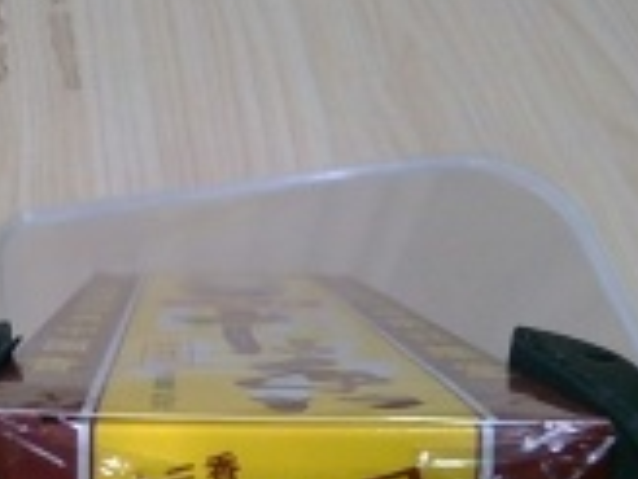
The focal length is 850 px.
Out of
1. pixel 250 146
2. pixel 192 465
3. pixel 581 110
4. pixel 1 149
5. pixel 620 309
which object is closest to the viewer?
pixel 192 465

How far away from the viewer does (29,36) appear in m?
0.313

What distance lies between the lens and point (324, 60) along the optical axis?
0.337 metres

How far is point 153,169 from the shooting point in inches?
11.51

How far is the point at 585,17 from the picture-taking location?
37.9cm

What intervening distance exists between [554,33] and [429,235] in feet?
0.627

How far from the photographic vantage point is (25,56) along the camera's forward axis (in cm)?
30.7

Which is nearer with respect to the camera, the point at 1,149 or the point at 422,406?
the point at 422,406

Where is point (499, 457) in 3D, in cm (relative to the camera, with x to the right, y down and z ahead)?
(1.6, 2.0, 7.7)

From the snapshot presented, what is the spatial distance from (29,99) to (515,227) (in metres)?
0.182

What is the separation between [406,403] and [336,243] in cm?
12.8

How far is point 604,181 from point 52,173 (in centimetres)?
19.9

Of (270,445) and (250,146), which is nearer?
(270,445)

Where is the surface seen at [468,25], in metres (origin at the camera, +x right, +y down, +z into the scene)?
(0.057, -0.085, 0.363)

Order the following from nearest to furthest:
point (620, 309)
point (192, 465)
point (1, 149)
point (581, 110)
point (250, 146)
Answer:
point (192, 465)
point (620, 309)
point (1, 149)
point (250, 146)
point (581, 110)

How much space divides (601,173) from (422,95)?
0.231 ft

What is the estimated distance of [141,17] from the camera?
33.0cm

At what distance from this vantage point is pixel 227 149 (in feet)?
0.996

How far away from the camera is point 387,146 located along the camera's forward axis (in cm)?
31.9

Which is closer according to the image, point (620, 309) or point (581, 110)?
point (620, 309)

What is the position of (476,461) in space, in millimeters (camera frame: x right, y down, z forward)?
(14, 20, 77)

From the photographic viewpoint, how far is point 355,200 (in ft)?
0.645
